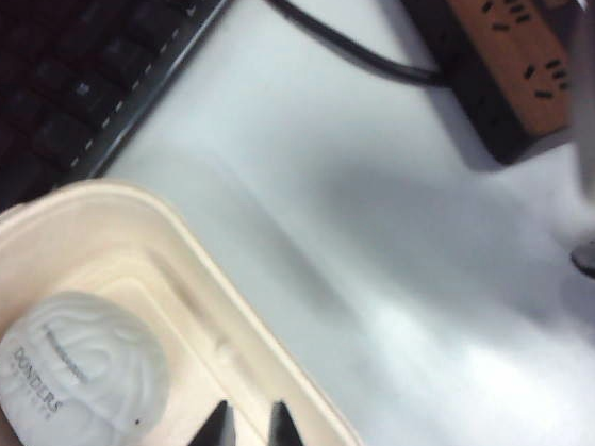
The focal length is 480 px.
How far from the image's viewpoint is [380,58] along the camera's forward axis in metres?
0.270

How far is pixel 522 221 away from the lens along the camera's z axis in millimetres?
259

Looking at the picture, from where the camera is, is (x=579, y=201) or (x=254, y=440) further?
(x=579, y=201)

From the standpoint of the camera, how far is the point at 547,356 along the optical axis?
24.2cm

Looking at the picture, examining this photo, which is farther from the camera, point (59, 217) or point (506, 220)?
point (506, 220)

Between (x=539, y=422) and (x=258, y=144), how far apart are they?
0.646 feet

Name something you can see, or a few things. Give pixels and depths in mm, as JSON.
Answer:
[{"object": "white ball", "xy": [80, 390], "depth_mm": 177}, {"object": "tray", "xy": [301, 408], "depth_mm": 198}]

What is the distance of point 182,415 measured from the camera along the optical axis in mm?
225

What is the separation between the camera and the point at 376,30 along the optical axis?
283 mm

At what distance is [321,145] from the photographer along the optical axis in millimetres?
263

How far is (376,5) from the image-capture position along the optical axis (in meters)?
0.287

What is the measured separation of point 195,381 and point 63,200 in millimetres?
101

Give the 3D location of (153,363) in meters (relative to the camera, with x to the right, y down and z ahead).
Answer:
(-0.057, 0.056, 0.194)

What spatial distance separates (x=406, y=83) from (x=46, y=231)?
0.656 feet

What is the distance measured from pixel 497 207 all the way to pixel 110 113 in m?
0.203

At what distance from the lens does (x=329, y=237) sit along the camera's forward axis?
25.1cm

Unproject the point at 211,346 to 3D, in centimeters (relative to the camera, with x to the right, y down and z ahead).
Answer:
(-4.1, 5.9, 23.1)

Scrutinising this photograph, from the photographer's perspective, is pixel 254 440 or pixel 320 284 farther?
pixel 320 284
